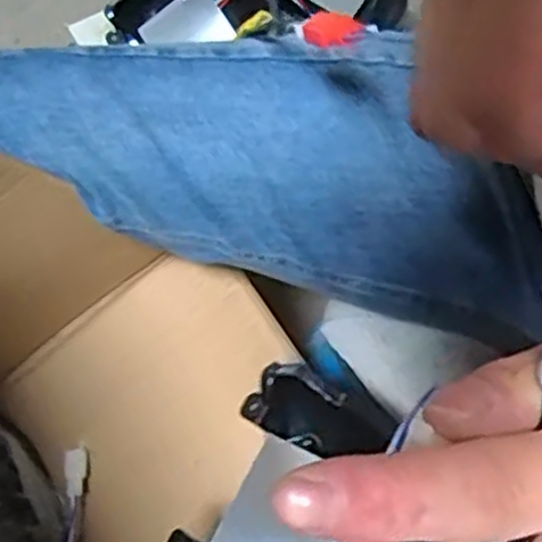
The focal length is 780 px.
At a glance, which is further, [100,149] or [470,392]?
[100,149]

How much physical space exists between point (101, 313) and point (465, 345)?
0.24 m

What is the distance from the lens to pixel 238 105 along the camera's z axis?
0.41m

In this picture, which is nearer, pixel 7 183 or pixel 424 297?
pixel 7 183

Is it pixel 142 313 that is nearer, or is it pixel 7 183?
pixel 7 183

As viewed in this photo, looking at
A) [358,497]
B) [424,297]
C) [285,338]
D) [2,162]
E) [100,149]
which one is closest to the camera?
[358,497]

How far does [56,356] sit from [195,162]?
227mm

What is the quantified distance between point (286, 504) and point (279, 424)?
278mm

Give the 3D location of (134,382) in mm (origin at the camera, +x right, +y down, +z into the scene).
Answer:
(-99, 80, 568)

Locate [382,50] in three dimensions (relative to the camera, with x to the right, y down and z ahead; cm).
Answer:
(5.9, -11.8, 42.1)

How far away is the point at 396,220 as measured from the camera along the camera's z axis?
41.4 centimetres

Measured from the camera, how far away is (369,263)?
424 millimetres

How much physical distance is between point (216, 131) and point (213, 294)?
0.510ft

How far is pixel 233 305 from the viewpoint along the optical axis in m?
0.53

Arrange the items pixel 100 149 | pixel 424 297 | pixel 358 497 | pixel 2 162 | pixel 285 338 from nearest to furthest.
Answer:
pixel 358 497
pixel 2 162
pixel 100 149
pixel 424 297
pixel 285 338

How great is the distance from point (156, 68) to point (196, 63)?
0.02 m

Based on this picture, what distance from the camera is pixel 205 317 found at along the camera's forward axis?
1.780 ft

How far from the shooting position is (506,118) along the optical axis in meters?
0.17

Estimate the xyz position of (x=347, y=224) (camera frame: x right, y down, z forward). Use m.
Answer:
(0.040, -0.025, 0.419)

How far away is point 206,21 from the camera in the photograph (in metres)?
0.67

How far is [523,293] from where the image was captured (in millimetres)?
413

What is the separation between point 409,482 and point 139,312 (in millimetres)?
417

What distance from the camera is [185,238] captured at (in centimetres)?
43.3
